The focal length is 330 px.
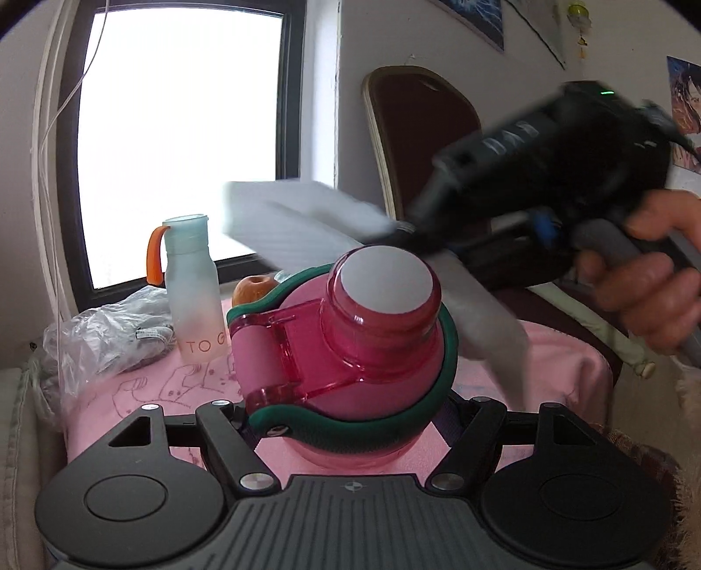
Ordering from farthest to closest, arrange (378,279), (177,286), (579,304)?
(579,304)
(177,286)
(378,279)

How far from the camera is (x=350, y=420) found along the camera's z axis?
9.1cm

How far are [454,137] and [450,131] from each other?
0.058 ft

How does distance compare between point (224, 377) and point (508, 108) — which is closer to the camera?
point (224, 377)

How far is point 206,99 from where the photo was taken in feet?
1.58

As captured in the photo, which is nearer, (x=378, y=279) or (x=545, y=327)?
(x=378, y=279)

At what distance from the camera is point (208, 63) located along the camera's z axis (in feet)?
1.48

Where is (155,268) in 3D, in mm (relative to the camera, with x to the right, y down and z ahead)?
(-203, -39, 287)

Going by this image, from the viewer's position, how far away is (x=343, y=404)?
9.0 cm

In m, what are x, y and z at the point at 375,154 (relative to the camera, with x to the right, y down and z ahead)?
(0.039, -0.276, 0.552)

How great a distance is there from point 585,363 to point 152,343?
1.796 ft

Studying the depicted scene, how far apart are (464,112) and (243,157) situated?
0.54 metres

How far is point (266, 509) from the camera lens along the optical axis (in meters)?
0.05

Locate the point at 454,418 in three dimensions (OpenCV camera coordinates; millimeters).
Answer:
(34, 39, 104)

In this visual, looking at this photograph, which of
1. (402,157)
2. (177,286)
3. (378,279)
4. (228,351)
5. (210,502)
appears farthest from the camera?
(402,157)

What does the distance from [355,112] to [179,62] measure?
364mm

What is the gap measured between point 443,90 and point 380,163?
1.011 ft

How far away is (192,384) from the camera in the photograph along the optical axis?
0.31m

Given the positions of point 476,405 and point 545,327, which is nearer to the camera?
point 476,405

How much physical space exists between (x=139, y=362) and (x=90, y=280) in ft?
0.87

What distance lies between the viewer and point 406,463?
0.756ft

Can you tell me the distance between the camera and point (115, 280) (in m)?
0.48

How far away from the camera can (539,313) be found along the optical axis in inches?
19.92
